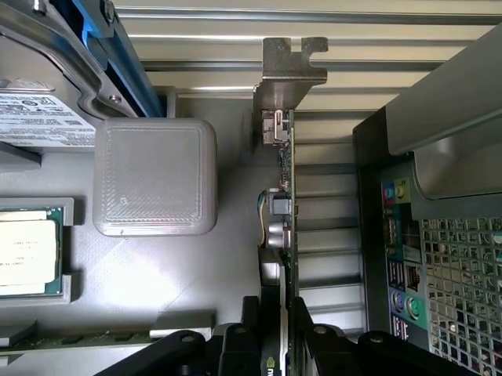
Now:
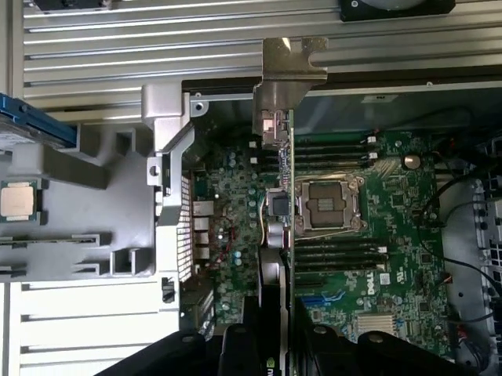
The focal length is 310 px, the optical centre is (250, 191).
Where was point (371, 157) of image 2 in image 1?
out of view
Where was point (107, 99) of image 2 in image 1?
[201, 53]
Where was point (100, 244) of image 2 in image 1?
hidden
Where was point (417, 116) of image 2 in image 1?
out of view
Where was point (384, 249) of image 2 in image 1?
out of view
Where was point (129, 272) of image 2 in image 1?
out of view
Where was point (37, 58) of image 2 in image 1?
out of view
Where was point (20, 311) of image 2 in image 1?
out of view
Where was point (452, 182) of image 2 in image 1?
out of view
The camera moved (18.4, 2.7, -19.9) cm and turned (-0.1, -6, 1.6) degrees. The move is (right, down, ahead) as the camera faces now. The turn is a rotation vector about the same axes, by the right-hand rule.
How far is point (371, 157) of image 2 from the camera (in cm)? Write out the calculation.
In image 1: out of view, so can't triangulate
Depth ≈ 37.5 cm
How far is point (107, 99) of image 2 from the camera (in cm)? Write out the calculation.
In image 1: (201, 53)
Lens distortion: small
Corrected for the turn = (201, 53) rotated by (0.1, 6, -1.6) degrees = (230, 55)
Shift in x = 230 - 107 = 123 px
Pixels from centre = 230 - 250 = -20 px
Depth = (focal length × move right - pixels from centre × move ahead) / shift = (310 × 18.4 - (-20) × (-19.9)) / 123 = (5704 - 398) / 123 = 5306 / 123 = 43.1 cm
